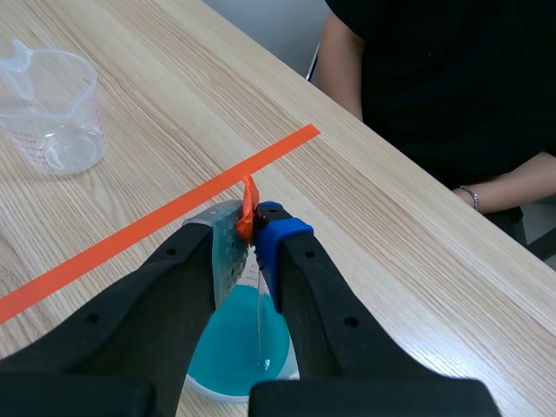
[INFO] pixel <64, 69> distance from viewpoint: 12 in.
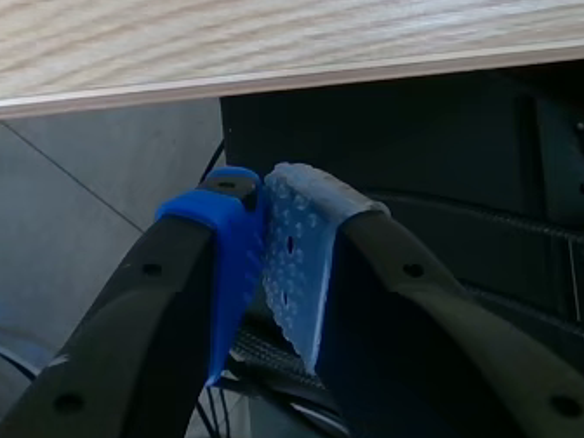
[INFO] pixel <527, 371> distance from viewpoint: 3 in.
